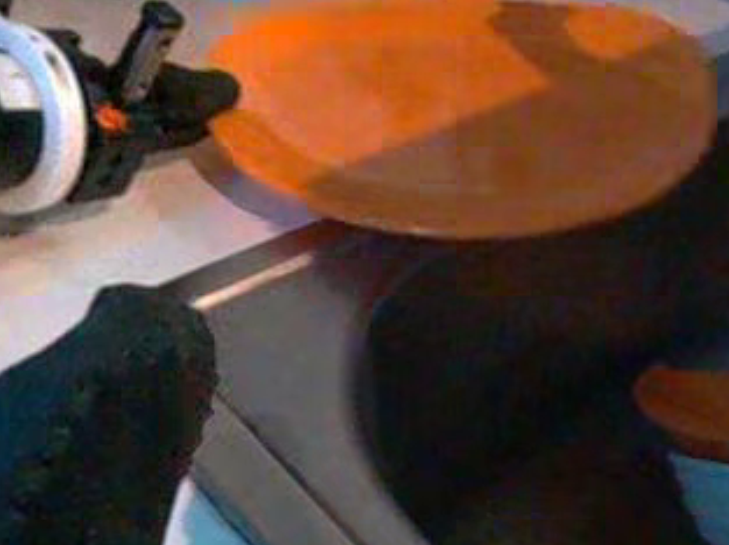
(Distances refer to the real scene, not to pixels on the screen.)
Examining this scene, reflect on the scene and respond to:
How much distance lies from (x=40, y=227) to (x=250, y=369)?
5.51 inches

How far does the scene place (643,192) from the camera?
35.4cm

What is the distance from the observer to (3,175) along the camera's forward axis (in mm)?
343

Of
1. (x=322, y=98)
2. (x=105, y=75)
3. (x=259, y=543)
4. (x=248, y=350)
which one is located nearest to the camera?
(x=259, y=543)

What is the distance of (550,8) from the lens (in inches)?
18.95

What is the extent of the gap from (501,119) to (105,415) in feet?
1.176

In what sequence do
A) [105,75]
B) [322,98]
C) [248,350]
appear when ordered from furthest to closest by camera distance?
[322,98]
[105,75]
[248,350]

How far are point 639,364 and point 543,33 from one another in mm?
177

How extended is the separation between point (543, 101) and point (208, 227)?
16.5 centimetres

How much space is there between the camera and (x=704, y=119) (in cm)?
38.8

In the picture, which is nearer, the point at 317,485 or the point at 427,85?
the point at 317,485

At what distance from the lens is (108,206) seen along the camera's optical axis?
40.3cm

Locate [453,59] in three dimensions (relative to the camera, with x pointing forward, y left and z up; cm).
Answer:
(46.8, -4.6, 10.8)

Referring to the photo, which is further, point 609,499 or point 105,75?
point 609,499

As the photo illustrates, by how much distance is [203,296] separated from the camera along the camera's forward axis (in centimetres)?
33.4

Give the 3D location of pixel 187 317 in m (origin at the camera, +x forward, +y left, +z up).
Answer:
(0.102, 0.019, -0.005)

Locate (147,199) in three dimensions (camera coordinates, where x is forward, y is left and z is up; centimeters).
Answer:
(40.3, 9.0, 3.1)

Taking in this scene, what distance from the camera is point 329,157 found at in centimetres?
40.0

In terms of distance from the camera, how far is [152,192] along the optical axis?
1.338 ft

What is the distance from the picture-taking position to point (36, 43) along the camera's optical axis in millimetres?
342

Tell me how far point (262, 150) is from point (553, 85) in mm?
144

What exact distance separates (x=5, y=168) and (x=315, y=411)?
0.146m

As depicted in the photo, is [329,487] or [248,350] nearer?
[329,487]
